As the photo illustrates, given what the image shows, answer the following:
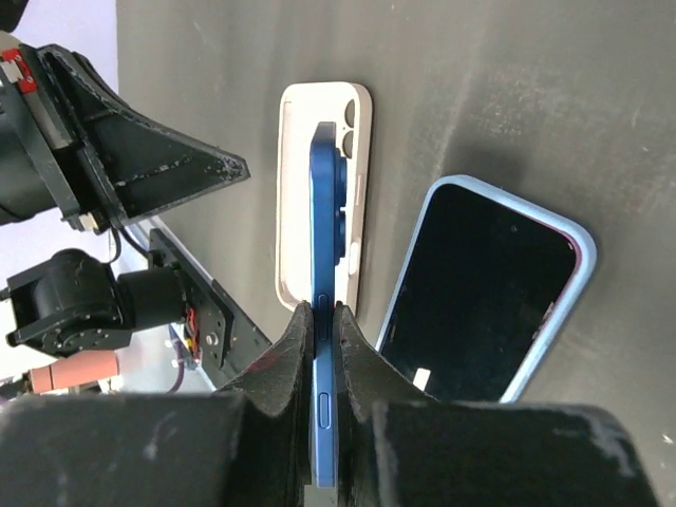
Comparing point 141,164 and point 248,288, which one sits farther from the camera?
point 248,288

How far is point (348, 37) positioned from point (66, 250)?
0.325 meters

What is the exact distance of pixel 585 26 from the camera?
0.146 meters

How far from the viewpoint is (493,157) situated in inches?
7.03

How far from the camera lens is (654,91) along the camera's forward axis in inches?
5.29

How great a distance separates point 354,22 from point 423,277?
0.144 meters

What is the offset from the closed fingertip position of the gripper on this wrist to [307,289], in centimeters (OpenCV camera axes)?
(-1.7, 0.3, 14.4)

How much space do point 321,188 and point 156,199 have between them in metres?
0.172

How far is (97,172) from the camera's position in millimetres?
230

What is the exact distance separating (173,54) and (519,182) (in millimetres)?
369

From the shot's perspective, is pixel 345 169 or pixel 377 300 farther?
pixel 377 300

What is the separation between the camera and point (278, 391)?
2.96 inches

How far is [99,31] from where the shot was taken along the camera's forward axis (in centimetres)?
53.5

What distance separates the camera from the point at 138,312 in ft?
1.329

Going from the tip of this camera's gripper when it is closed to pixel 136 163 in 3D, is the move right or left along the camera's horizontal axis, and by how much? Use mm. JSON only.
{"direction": "left", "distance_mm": 116}

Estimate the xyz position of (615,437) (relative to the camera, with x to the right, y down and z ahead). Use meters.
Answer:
(0.022, 0.014, 0.033)

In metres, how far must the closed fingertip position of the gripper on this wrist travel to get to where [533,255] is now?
0.084

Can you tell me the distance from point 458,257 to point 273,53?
197mm

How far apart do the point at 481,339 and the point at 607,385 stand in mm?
50

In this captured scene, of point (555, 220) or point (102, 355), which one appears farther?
point (102, 355)

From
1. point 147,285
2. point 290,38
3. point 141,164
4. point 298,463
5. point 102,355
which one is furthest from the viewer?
point 102,355

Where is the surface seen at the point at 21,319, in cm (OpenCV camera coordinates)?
(-26.9, 5.3, 34.8)

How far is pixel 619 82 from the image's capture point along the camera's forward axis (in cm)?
14.1

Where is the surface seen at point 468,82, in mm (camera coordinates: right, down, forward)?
(58, -77, 182)

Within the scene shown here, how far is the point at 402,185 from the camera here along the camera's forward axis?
0.218 metres

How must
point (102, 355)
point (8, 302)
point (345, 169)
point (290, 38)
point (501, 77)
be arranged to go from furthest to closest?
point (102, 355) → point (8, 302) → point (290, 38) → point (501, 77) → point (345, 169)

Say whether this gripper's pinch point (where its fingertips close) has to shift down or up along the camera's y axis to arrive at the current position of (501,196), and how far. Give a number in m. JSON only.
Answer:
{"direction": "up", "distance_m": 0.045}
